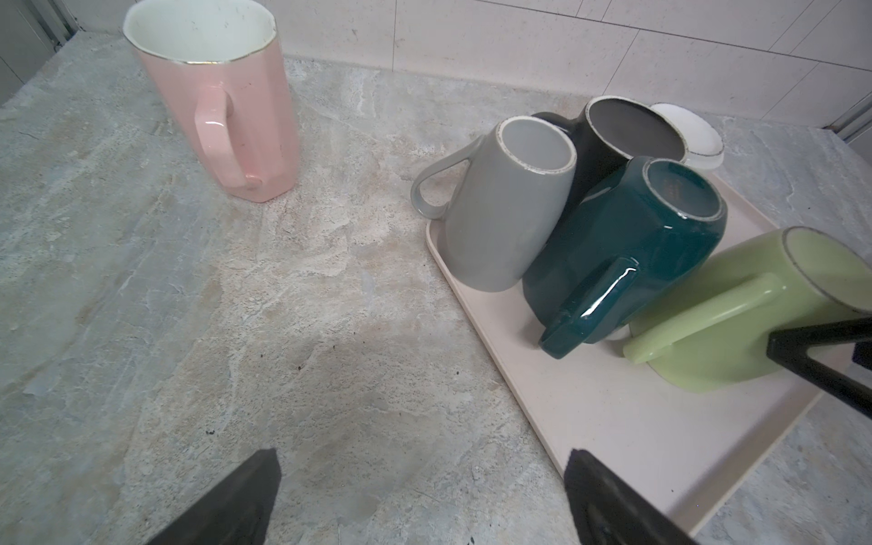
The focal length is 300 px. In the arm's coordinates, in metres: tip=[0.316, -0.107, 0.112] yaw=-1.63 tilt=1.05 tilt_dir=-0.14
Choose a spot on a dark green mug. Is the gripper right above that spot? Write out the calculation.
Dark green mug: pixel (643, 230)
Where the gripper would land: (393, 484)
Gap right in the image ≈ 0.124 m
Gap up in the image ≈ 0.108 m
Image right, in the arm's axes = (cos(yaw), sin(yaw)) = (cos(-1.63), sin(-1.63)) = (-0.059, -0.998)
Image up, in the arm's axes = (-sin(yaw), cos(yaw)) = (0.998, -0.059)
Move = gap right × image right + gap up × image up = 0.124 × (-0.059, -0.998) + 0.108 × (0.998, -0.059) = (0.100, -0.130) m
Goal = tip + move = (0.316, -0.107) + (0.100, -0.130) = (0.416, -0.237) m
Distance to move = √(0.100² + (-0.130)²) = 0.164 m
Lined up (within 0.02 m)? 0.164 ≥ 0.02, so no
